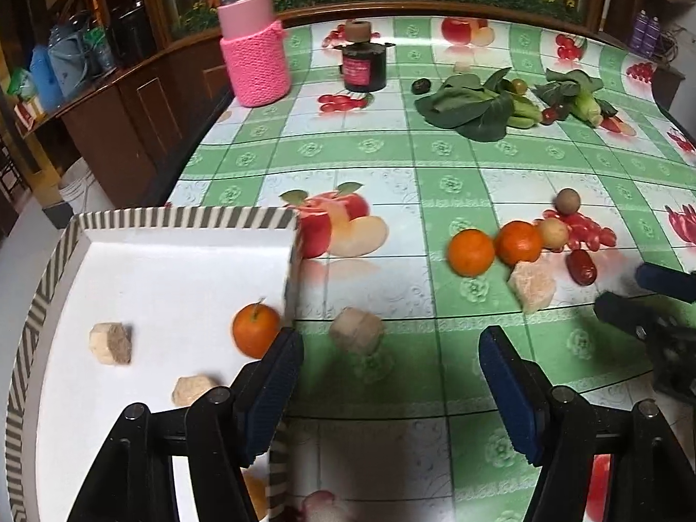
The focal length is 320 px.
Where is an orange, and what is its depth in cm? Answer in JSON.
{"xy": [470, 253], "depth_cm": 19.0}
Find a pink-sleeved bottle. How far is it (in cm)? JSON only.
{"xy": [252, 32], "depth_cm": 27.4}
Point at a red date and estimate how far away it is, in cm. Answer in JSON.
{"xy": [581, 267], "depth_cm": 19.2}
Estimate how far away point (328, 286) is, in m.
0.20
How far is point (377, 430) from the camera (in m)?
0.14
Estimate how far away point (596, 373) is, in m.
0.16
